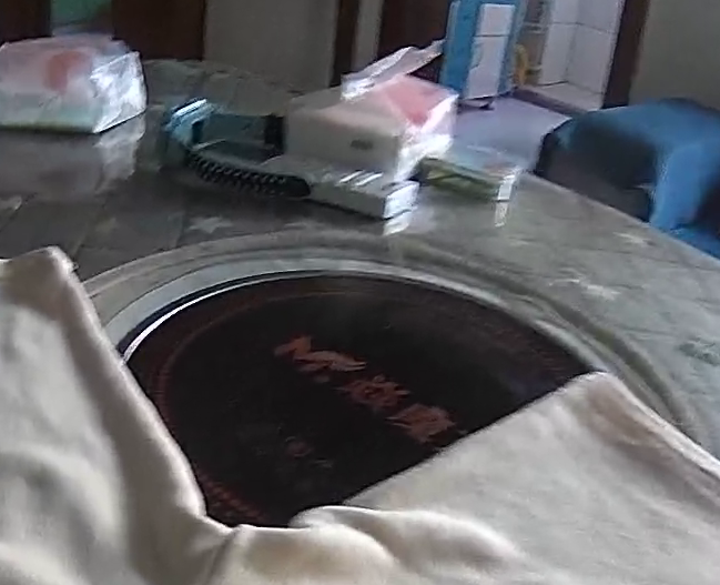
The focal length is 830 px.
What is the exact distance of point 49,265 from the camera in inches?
15.32

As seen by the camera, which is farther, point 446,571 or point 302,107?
point 302,107

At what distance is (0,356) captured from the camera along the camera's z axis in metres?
0.336

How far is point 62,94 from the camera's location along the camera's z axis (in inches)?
24.12

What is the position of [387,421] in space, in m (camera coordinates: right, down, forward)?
(0.011, 0.052, 0.335)

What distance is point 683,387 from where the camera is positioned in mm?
395

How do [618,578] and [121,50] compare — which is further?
[121,50]

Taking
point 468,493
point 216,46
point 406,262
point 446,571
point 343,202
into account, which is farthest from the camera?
point 216,46

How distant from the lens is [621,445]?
13.29 inches

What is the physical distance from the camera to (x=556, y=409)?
13.89 inches

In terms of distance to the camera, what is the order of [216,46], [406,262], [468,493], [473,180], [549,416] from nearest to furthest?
[468,493]
[549,416]
[406,262]
[473,180]
[216,46]

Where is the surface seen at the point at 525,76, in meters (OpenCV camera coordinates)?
(0.879, -1.179, 4.259)

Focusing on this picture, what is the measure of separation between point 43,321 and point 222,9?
2546 mm

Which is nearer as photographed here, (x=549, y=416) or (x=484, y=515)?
(x=484, y=515)

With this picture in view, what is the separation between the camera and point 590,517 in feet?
0.966

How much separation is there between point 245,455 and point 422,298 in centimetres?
16.5

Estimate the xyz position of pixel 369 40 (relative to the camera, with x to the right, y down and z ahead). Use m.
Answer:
(0.043, -0.843, 2.659)

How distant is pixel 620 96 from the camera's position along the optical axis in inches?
85.90

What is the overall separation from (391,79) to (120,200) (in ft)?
0.725

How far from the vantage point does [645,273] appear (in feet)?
1.695

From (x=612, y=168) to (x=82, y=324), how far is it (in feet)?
3.898

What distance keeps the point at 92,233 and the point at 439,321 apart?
20.4cm

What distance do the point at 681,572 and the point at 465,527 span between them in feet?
0.274
